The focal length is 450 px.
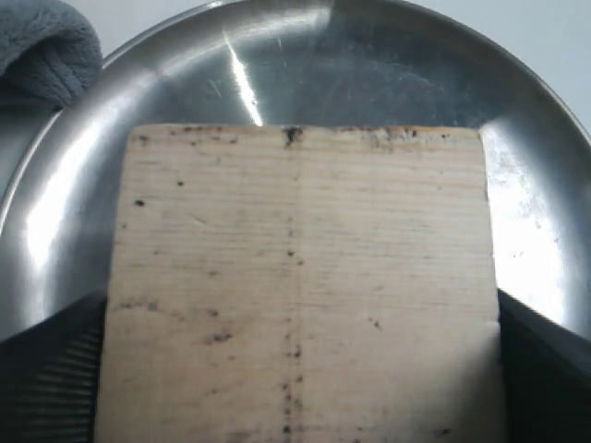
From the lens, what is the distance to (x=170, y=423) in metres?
0.087

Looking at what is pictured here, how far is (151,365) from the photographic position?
78 millimetres

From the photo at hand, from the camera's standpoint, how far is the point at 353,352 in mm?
90

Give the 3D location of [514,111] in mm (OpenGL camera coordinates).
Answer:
(103, 43, -215)

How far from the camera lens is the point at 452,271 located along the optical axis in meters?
0.094

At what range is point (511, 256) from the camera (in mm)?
201

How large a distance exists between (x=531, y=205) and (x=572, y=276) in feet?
0.113

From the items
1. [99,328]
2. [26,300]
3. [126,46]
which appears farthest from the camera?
[126,46]

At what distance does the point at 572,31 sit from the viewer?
0.241 m

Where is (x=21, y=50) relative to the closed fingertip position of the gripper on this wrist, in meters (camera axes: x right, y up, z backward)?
(-0.089, 0.082, -0.026)

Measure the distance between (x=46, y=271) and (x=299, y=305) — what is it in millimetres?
140

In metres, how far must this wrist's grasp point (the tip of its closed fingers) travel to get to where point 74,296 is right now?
0.114

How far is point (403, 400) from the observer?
88mm

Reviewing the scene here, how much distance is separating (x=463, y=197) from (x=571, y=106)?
0.558ft

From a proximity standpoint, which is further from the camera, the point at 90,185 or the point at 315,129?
the point at 90,185

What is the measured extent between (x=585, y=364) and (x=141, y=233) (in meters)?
0.082

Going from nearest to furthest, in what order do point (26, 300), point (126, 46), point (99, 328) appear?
point (99, 328) < point (26, 300) < point (126, 46)

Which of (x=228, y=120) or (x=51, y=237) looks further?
(x=228, y=120)

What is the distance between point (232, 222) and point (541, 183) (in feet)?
0.558

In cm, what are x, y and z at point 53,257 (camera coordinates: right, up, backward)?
(-10.0, -2.2, -19.0)

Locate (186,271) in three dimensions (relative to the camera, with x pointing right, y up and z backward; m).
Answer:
(-0.022, -0.014, -0.093)

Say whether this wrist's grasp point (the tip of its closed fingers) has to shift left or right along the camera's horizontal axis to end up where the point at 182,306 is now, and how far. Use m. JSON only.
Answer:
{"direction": "left", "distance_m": 0.025}

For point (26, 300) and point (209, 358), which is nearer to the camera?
point (209, 358)

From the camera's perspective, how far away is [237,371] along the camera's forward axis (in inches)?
3.50

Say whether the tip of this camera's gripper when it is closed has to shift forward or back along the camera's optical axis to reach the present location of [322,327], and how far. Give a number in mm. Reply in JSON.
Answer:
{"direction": "back", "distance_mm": 29}

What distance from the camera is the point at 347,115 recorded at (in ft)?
0.717

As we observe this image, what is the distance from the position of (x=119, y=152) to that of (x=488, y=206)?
16.4cm
